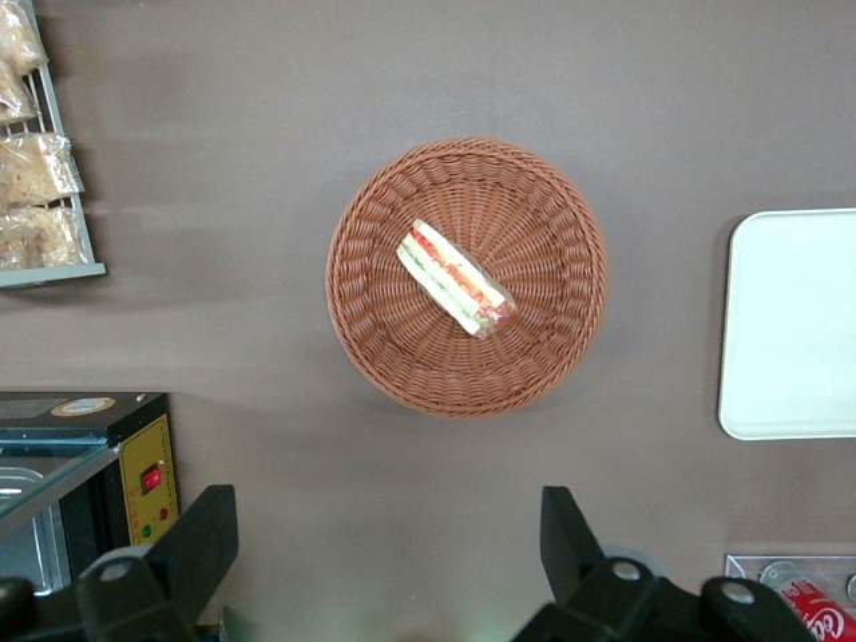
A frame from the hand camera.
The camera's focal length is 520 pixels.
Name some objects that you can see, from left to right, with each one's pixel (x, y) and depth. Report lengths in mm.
1. plastic wrapped bread: [39, 167]; 548 mm
2. gray wire rack: [39, 82]; 564 mm
3. plastic wrapped bread: [55, 237]; 567 mm
4. black toaster oven: [84, 476]; 495 mm
5. plastic wrapped bread: [482, 306]; 475 mm
6. round wicker basket: [524, 222]; 567 mm
7. white tray: [789, 359]; 600 mm
8. red soda can: [824, 617]; 572 mm

